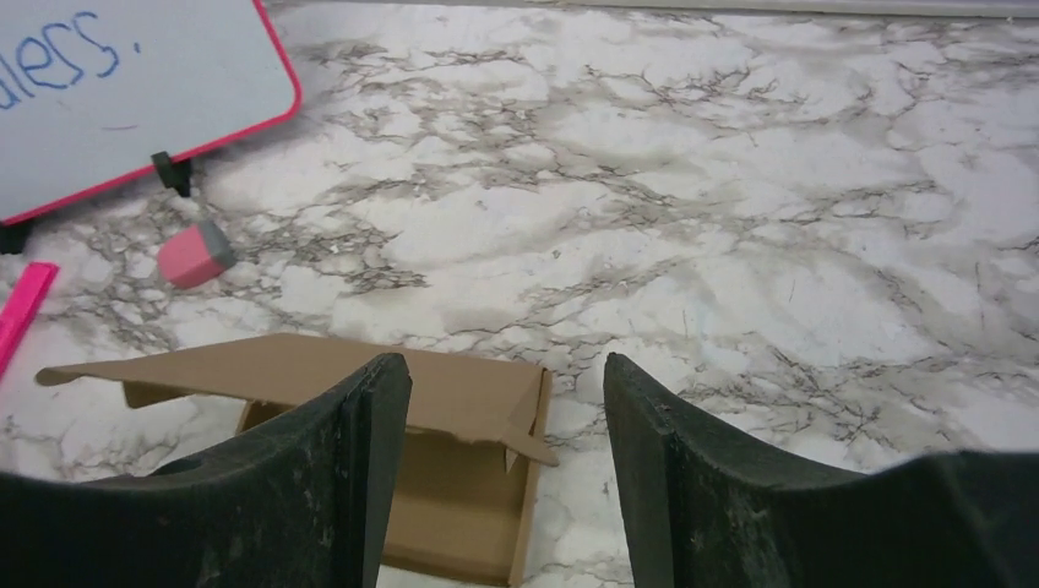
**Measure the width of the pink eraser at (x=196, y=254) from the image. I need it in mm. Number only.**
57

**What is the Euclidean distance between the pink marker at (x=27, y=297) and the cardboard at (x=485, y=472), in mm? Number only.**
421

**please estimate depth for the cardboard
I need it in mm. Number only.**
355

